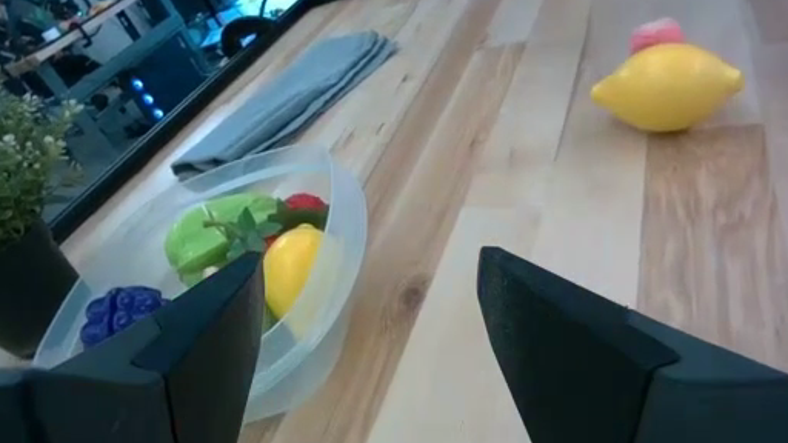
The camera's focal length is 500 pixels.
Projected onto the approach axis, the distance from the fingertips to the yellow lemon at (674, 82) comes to 14.9 cm.
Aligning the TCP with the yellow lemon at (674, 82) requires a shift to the right.
